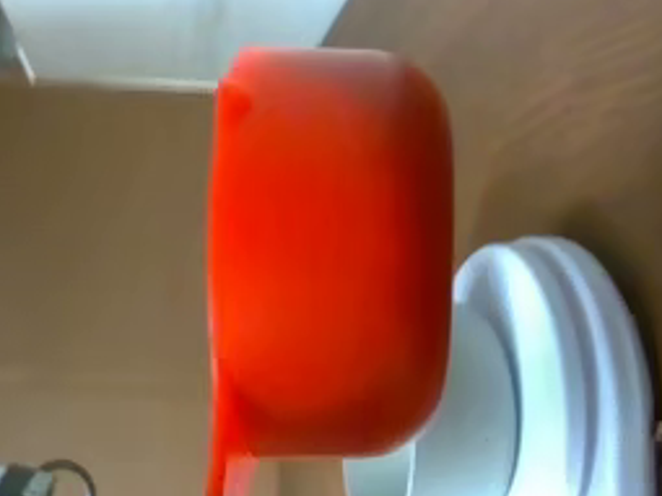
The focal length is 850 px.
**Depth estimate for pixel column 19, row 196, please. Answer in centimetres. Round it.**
110

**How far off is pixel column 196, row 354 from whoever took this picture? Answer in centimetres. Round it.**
116

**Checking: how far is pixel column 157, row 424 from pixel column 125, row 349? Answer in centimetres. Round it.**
11

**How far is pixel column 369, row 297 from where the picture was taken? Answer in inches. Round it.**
3

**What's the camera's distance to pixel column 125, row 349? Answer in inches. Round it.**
45

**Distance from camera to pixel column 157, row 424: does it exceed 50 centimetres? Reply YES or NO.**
YES.

